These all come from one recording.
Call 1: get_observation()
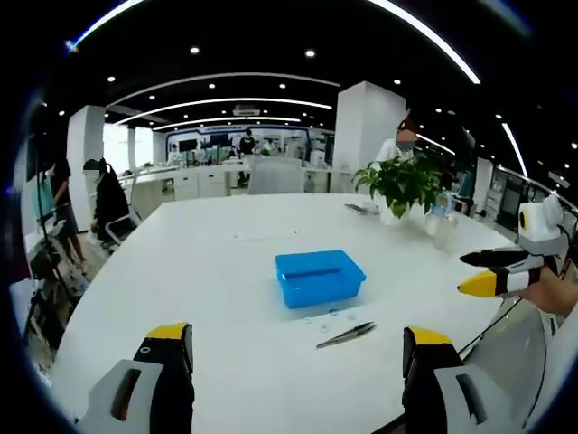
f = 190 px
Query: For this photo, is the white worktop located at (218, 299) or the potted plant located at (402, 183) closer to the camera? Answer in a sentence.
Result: I'd say the white worktop.
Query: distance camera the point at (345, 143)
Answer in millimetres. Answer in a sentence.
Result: That's 3004 mm.
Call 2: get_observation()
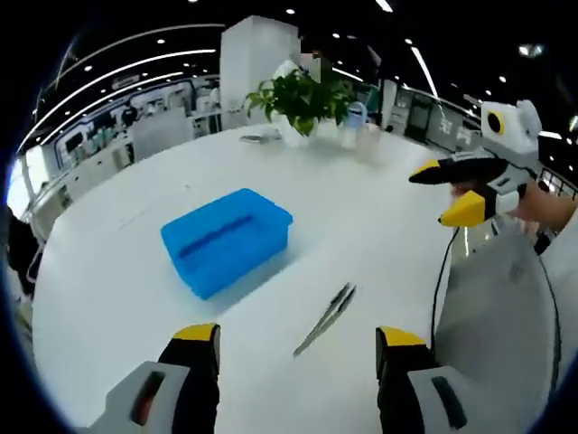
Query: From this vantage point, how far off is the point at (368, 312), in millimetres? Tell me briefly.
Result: Estimated at 224 mm.
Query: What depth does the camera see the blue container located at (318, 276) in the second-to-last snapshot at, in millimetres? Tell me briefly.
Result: Looks like 425 mm.
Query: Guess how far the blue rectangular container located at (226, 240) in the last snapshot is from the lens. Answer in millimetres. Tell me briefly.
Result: Depth: 296 mm.
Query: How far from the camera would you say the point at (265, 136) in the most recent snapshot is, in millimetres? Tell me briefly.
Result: Around 785 mm.
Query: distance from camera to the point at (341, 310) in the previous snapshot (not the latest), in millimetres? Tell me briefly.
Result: About 341 mm from the camera.
